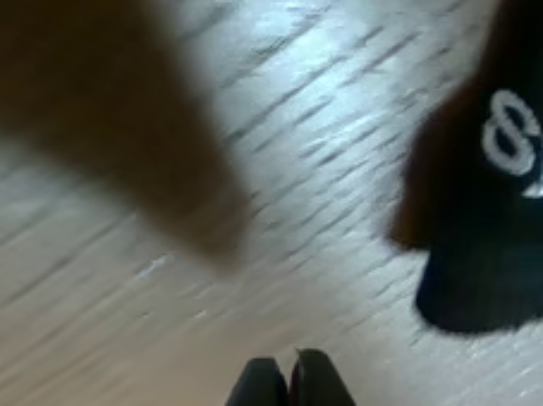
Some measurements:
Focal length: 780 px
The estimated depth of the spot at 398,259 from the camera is 4.5 inches.
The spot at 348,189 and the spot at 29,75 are 1.7 inches apart.
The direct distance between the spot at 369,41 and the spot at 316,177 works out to 0.8 inches.
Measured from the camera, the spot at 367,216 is 4.1 inches away.
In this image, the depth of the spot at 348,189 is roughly 3.9 inches.
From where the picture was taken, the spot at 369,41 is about 3.2 inches away.
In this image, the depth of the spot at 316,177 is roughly 3.8 inches.
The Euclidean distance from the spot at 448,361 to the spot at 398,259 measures 1.5 inches.
